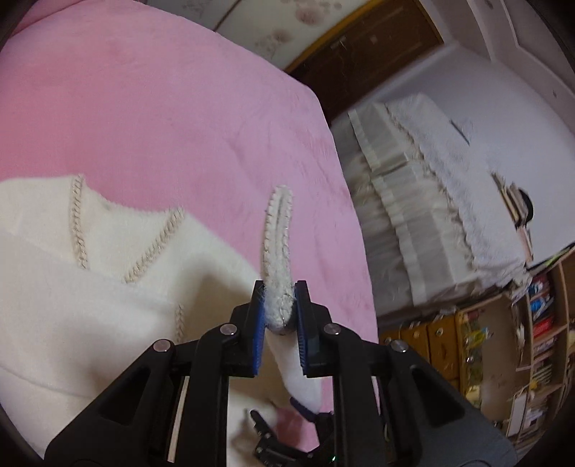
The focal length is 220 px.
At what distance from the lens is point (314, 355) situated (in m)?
0.071

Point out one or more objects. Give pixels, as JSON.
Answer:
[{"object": "white lace-edged cover", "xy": [449, 187]}, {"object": "pink bed cover", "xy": [162, 108]}]
